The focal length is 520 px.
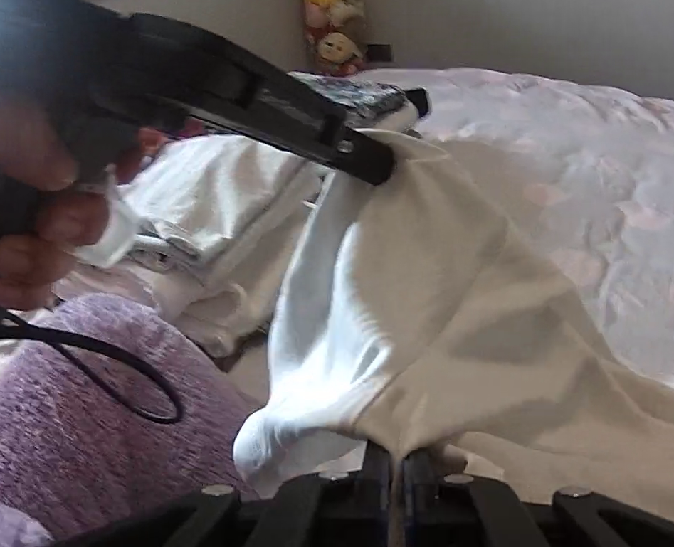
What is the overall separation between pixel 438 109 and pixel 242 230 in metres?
0.73

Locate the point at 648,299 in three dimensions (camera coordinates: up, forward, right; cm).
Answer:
(-2.3, 50.7, 33.4)

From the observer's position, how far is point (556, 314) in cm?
16.1

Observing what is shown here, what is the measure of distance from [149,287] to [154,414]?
190 millimetres

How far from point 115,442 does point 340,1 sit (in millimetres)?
2289

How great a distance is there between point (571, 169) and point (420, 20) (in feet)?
5.48

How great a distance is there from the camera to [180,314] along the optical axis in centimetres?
49.4

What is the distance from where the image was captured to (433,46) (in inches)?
86.49

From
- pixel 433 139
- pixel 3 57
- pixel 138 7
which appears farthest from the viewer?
pixel 138 7

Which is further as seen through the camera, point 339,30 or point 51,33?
point 339,30

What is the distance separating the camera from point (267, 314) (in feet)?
1.72

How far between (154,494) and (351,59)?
7.634ft

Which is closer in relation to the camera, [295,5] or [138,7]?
[138,7]

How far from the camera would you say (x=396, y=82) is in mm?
1380

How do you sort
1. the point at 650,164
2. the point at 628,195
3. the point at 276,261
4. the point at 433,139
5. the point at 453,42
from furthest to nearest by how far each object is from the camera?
the point at 453,42 > the point at 433,139 > the point at 650,164 > the point at 628,195 > the point at 276,261

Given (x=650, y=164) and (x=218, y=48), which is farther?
(x=650, y=164)

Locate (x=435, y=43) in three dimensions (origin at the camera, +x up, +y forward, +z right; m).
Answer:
(1.024, 2.183, 0.407)

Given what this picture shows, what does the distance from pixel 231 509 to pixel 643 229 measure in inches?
27.47

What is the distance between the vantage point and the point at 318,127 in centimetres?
16.2

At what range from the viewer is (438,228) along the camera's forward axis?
0.17 metres

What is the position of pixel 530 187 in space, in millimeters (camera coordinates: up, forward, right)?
(132, 749, 283)

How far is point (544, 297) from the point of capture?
0.531 ft

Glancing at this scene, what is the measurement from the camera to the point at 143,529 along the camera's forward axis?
0.240 ft
